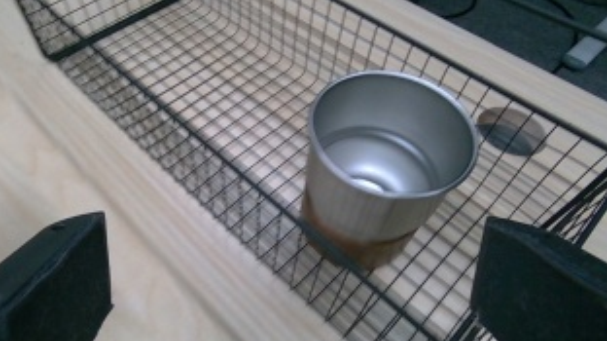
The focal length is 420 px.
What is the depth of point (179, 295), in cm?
24.1
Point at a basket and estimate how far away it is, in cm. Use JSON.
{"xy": [201, 49], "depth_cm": 36.1}
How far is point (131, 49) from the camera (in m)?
0.362
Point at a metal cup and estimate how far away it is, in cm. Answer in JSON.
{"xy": [393, 137], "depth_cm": 23.8}
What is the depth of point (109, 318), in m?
0.234
